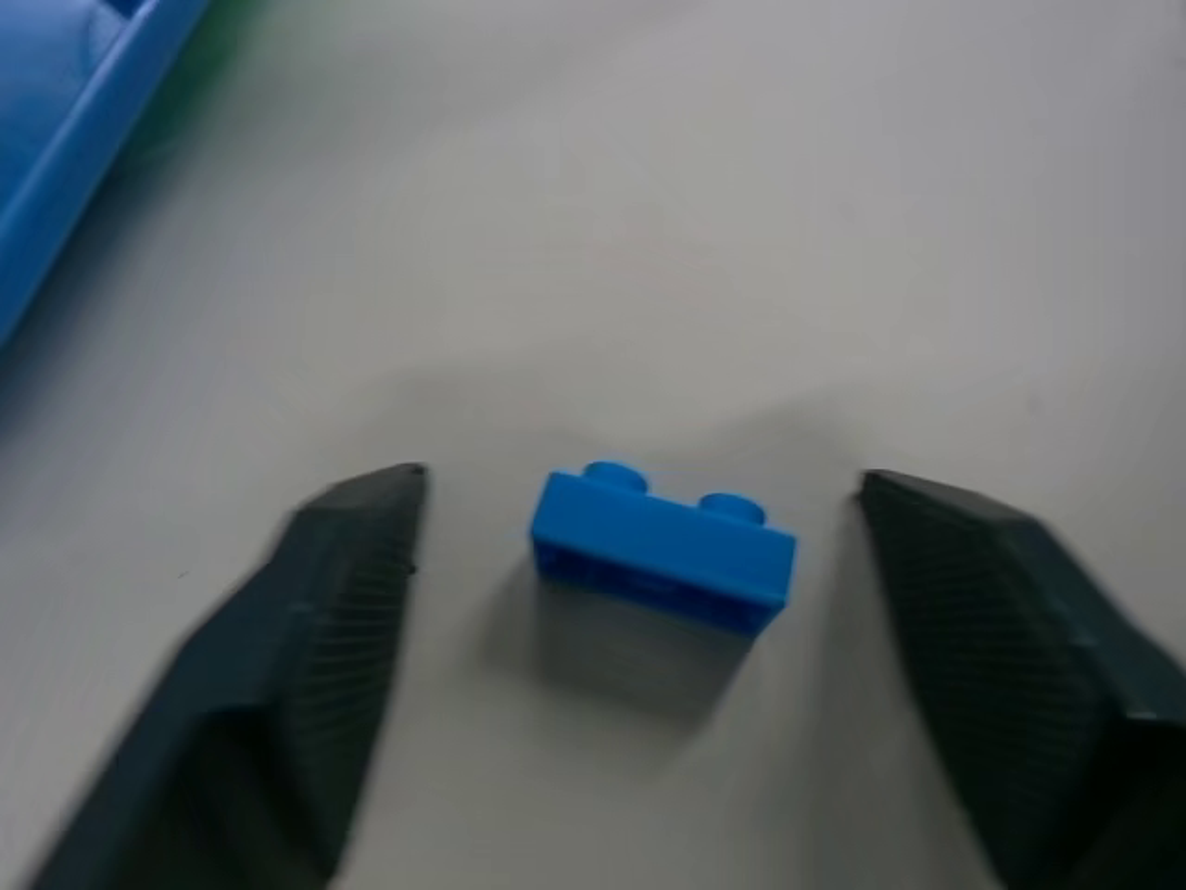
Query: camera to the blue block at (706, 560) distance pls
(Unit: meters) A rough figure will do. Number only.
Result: 0.09
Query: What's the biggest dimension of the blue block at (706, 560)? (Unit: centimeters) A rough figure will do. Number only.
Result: 3
